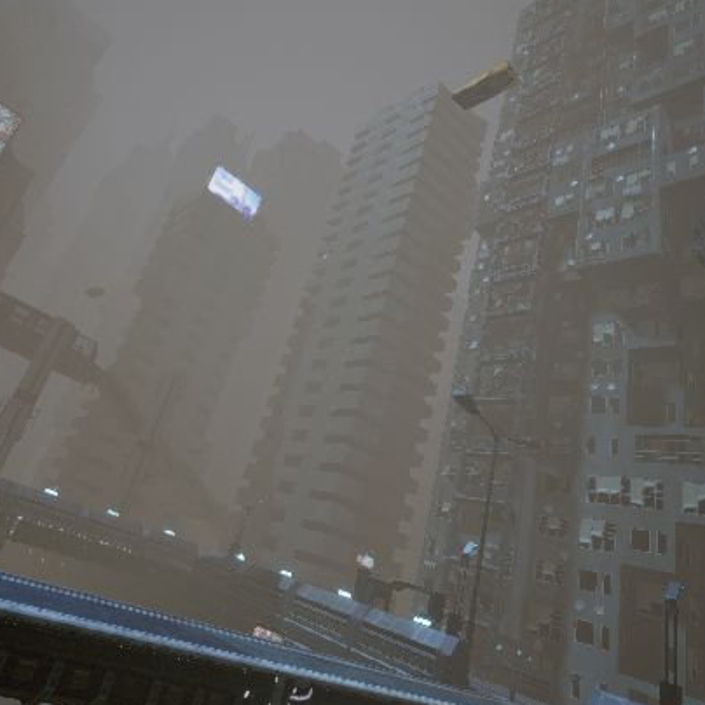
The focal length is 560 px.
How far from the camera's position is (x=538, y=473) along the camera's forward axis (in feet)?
149

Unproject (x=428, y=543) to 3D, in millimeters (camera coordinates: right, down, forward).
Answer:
(5814, 15316, 49056)

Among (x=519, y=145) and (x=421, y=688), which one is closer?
(x=421, y=688)

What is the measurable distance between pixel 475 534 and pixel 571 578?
8.82 m

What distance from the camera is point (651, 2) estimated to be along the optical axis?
58.1 metres

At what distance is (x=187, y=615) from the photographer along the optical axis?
141 feet

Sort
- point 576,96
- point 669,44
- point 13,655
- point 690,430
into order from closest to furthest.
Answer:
point 13,655, point 690,430, point 669,44, point 576,96

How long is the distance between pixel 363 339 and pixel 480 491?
25.6 meters

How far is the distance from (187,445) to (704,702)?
202 ft

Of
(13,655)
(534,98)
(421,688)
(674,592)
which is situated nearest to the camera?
(13,655)

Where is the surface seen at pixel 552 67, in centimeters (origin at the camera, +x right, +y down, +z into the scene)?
(2229, -3262, 6332)

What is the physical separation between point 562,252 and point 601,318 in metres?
6.99

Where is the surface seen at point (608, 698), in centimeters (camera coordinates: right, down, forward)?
(963, 1318, 2471)

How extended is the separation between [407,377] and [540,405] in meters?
22.9

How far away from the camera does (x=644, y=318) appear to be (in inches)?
1762

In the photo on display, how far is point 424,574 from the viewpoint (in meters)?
48.1

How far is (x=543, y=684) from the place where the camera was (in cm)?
4032

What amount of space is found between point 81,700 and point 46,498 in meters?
35.6

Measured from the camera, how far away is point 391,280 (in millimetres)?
67817

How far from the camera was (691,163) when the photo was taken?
44.1 m

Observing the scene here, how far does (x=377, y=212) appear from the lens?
75.9 m

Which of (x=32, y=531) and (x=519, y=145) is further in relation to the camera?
(x=519, y=145)

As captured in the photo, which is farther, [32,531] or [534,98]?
[534,98]
